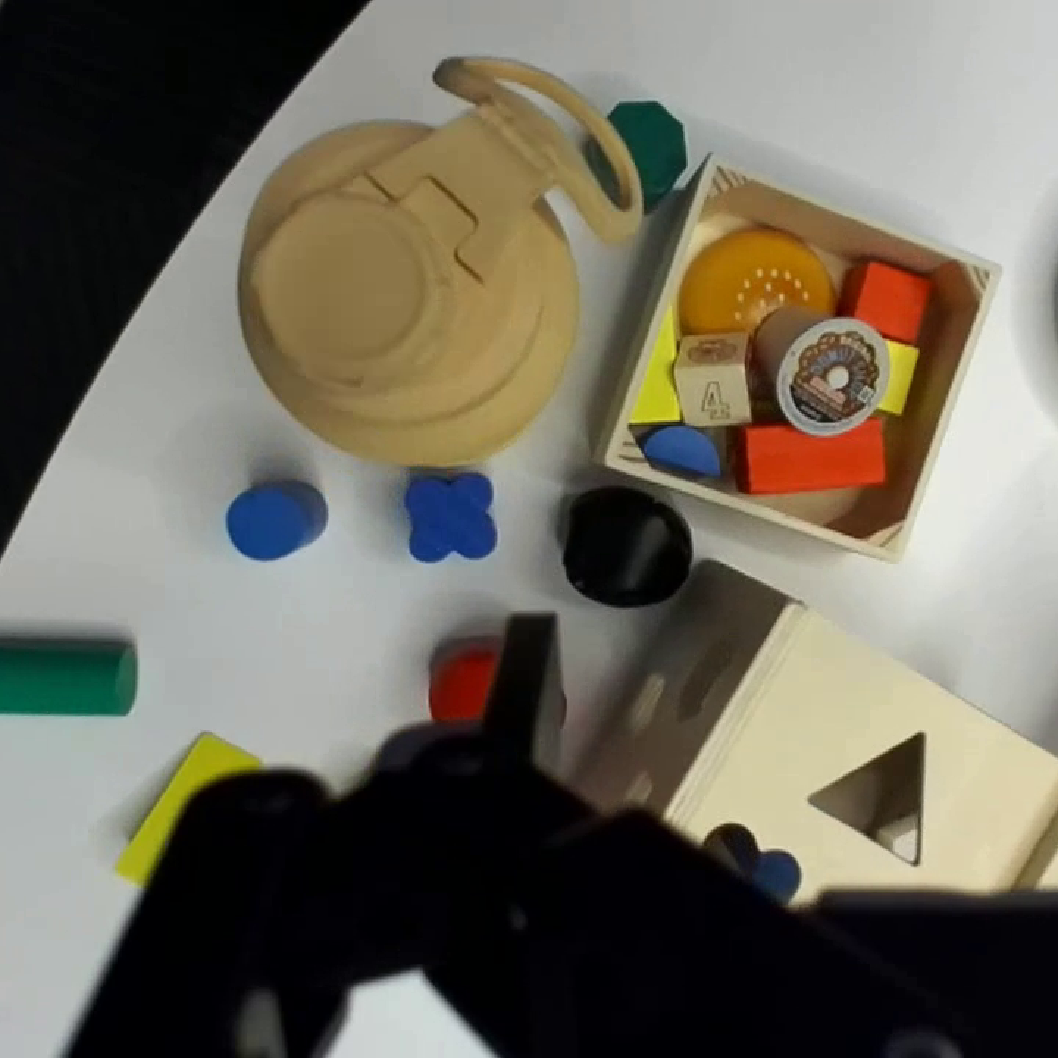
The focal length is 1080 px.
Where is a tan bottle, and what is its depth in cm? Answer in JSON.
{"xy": [401, 338], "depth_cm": 22.9}
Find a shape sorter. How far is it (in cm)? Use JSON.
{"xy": [839, 711], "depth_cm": 38.0}
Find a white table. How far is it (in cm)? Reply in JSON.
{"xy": [134, 573], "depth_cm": 47.4}
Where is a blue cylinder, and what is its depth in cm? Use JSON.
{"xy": [275, 520], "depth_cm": 41.6}
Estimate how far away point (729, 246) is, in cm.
48.5
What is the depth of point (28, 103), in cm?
113.0
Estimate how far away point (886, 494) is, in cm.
47.8
